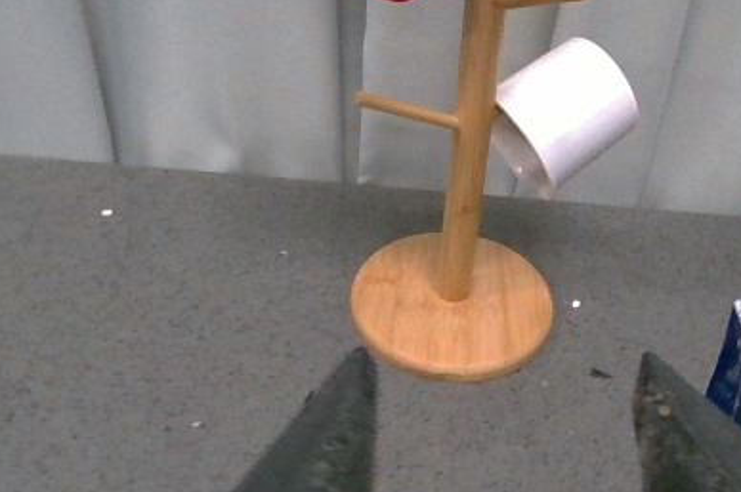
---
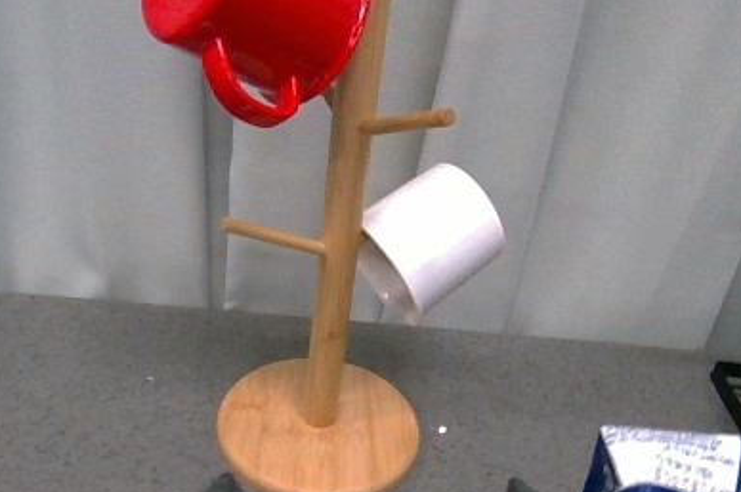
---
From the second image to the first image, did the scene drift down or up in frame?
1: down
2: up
2
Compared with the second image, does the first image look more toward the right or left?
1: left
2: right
1
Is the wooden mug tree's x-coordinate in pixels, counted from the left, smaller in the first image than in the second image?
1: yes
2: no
2
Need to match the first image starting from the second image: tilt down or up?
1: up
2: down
2
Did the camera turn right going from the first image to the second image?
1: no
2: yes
2
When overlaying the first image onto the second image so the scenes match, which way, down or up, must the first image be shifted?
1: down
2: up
1
